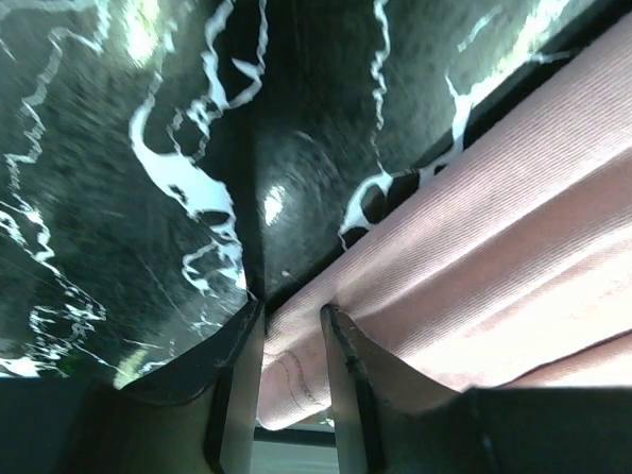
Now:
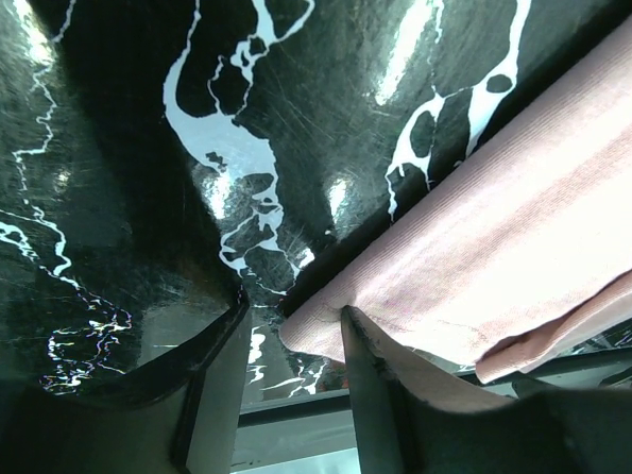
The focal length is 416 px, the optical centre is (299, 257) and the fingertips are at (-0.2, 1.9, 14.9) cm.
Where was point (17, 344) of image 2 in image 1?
[5, 312]
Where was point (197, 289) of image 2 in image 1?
[163, 298]
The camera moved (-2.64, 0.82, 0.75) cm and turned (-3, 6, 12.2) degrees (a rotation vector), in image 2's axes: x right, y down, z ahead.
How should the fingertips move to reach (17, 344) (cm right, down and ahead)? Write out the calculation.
Match in image 1: (5, 312)
Lens distortion: small
Corrected for the turn = (5, 312) rotated by (3, -6, -12.2) degrees = (-44, 364)
Disparity in x = -44 - 17 = -61 px
Pixels from centre = -44 - 299 = -343 px
Depth = (focal length * move right - pixels from centre * move ahead) / disparity = (416 * (-2.64) - (-343) * 0.75) / (-61) = (-1098.24 - (-257.25)) / (-61) = -840.99 / (-61) = 13.8 cm
Right of the camera = (x - centre x) * depth / focal length = (17 - 299) * 13.8 / 416 = -9.4 cm
Down from the camera = (y - centre y) * depth / focal length = (344 - 257) * 13.8 / 416 = 2.9 cm
Offset = (right, down, depth) - fingertips = (-9.4, 2.9, 13.8) - (-0.2, 1.9, 14.9) = (-9.2, 1.0, -1.1) cm
If I closed now, would that point be between the fingertips? no
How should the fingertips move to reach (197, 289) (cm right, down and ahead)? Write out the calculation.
Match in image 1: (163, 298)
Lens distortion: small
Corrected for the turn = (163, 298) rotated by (3, -6, -12.2) degrees = (124, 311)
Disparity in x = 124 - 197 = -73 px
Pixels from centre = 124 - 299 = -175 px
Depth = (focal length * move right - pixels from centre * move ahead) / disparity = (416 * (-2.64) - (-175) * 0.75) / (-73) = (-1098.24 - (-131.25)) / (-73) = -966.99 / (-73) = 13.2 cm
Right of the camera = (x - centre x) * depth / focal length = (197 - 299) * 13.2 / 416 = -3.2 cm
Down from the camera = (y - centre y) * depth / focal length = (289 - 257) * 13.2 / 416 = 1.0 cm
Offset = (right, down, depth) - fingertips = (-3.2, 1.0, 13.2) - (-0.2, 1.9, 14.9) = (-3.0, -0.9, -1.7) cm
If I closed now, would that point be between the fingertips? maybe
